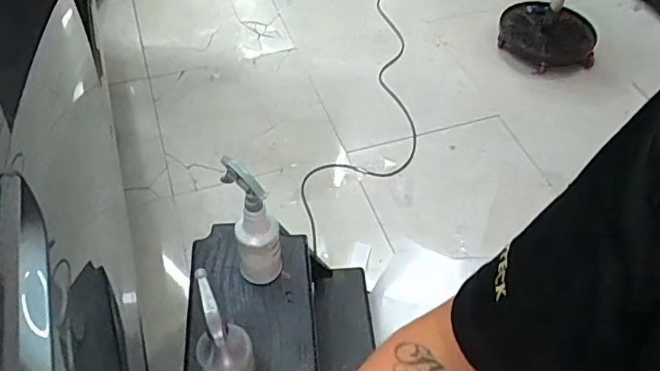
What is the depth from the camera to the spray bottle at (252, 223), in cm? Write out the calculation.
Opposite edges: (236, 161), (263, 285)
Physical span parallel to the image plane ~ 24.7 cm
Span in the image = sqrt((263 - 236)**2 + (285 - 161)**2) = 127 px
Focal length ~ 540 px
Depth = focal length * physical span / span in the image = 540 * 24.7 / 127 = 105.0 cm
